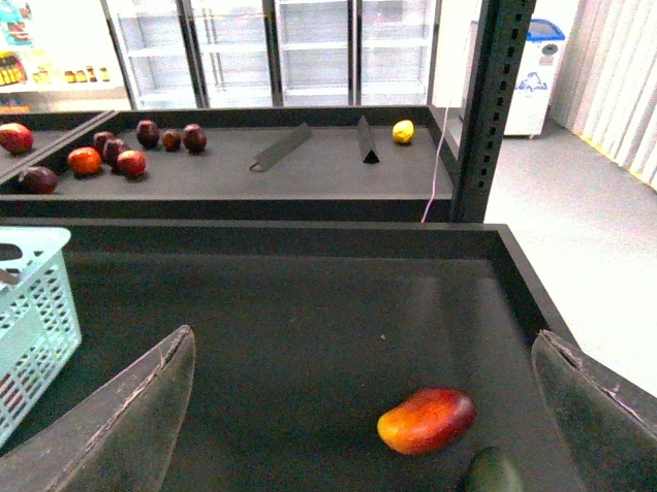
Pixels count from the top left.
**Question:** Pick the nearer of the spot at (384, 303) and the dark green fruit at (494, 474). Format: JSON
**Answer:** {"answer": "dark green fruit at (494, 474)"}

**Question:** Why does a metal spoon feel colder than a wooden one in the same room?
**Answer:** Metal conducts heat away from your hand faster than wood does.

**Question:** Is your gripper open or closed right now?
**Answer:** My gripper is open, with a wide gap between its two fingers.

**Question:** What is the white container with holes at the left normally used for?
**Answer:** Holding or carrying things

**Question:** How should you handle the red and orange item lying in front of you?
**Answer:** Grip it gently to avoid bruising it

